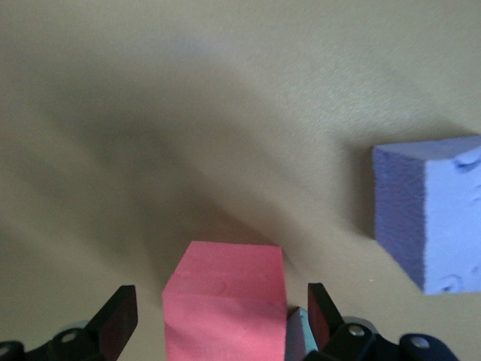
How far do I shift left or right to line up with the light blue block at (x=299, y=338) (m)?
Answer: 0.045 meters right
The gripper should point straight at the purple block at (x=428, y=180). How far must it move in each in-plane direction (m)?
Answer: 0.084 meters right, then 0.065 meters up
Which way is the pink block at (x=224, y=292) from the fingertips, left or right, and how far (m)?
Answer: 0.002 meters right
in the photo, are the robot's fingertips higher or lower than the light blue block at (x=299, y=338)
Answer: higher
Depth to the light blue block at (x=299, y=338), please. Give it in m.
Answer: 0.171 meters
